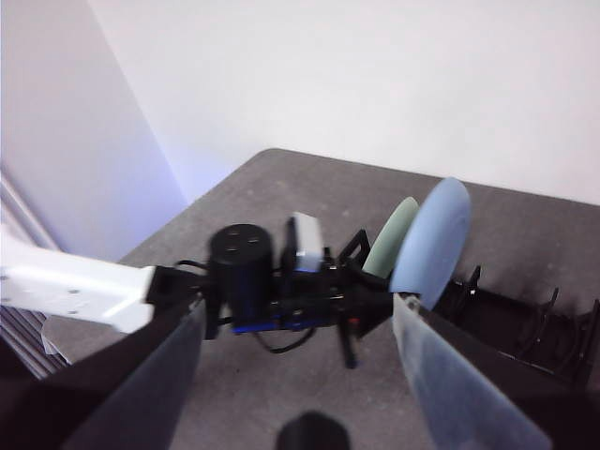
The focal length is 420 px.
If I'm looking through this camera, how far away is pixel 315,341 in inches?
28.3 in
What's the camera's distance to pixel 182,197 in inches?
72.1 in
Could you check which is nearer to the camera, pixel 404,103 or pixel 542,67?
pixel 542,67
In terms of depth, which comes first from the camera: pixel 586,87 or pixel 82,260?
pixel 82,260
